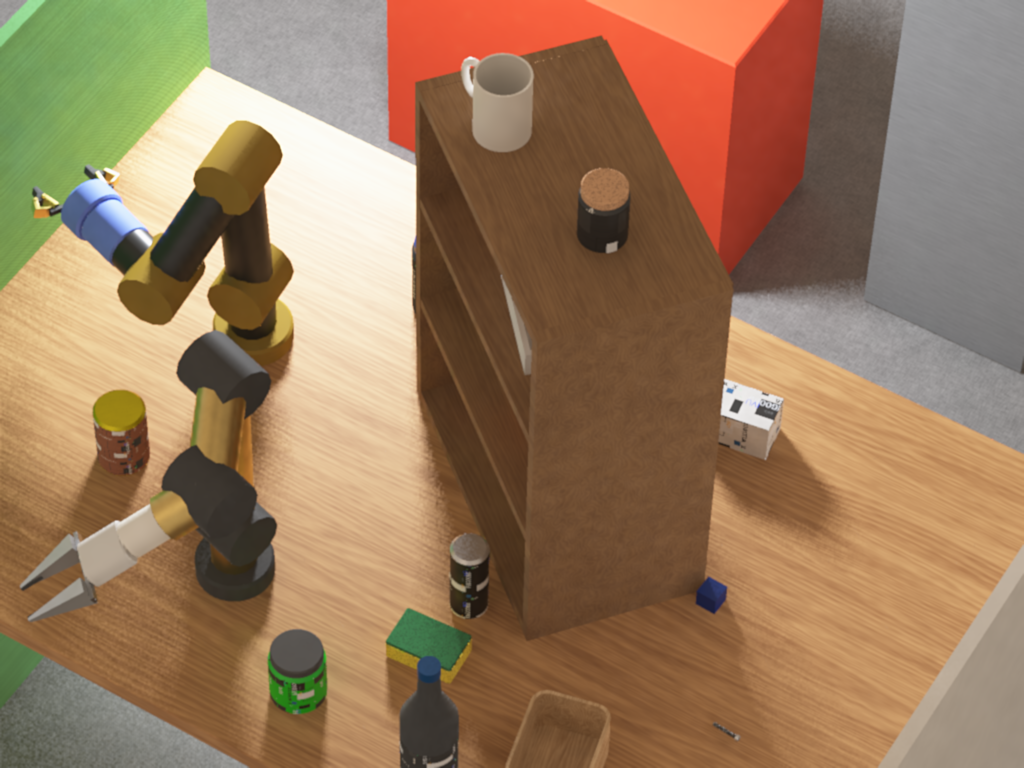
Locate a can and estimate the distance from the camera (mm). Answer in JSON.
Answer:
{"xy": [121, 432], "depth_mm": 5138}

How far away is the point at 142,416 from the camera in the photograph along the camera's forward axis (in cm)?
515.0

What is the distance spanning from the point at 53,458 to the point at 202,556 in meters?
0.295

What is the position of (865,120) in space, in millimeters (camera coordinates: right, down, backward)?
(655, -488, -6908)

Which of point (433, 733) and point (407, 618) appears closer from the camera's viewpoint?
point (433, 733)

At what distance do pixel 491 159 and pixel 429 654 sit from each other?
0.703m

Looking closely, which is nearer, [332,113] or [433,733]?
[433,733]

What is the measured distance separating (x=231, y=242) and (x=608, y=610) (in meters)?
0.732

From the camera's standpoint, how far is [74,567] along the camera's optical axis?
5121mm

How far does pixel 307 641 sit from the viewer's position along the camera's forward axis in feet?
16.180

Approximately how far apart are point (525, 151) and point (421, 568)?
68.4 cm

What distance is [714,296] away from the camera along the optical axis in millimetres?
4609

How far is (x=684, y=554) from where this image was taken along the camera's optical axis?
503.1cm

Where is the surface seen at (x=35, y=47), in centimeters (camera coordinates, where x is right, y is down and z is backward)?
(-66.4, -46.9, -519.6)

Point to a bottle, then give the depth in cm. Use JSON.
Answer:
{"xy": [429, 722], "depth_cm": 472.1}

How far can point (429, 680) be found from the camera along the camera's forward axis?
4.667 meters

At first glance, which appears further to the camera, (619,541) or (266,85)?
(266,85)

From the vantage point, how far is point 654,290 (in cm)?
460.9

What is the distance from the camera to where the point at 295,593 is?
5100mm
